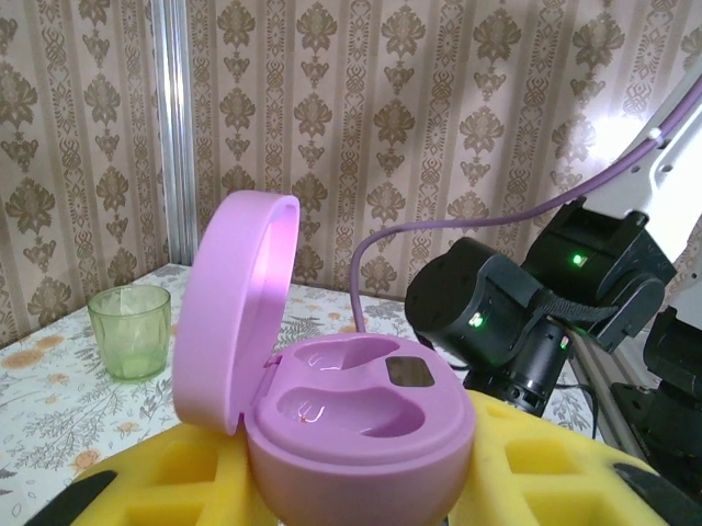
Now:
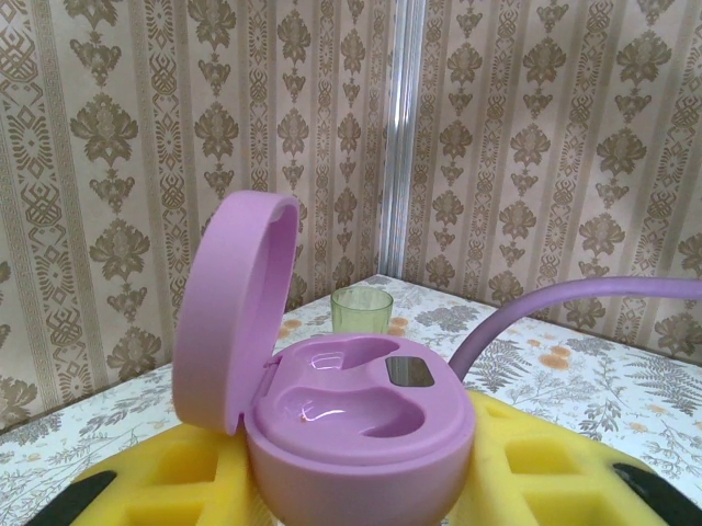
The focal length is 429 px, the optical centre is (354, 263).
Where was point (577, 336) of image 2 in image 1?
[374, 303]
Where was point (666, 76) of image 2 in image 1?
[423, 50]
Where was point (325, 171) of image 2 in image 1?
[73, 147]
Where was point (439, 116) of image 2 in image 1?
[216, 83]
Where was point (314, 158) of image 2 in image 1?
[53, 130]
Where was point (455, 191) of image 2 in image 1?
[244, 165]
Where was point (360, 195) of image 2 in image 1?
[131, 175]
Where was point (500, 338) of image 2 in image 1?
[301, 316]
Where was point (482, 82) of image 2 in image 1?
[257, 46]
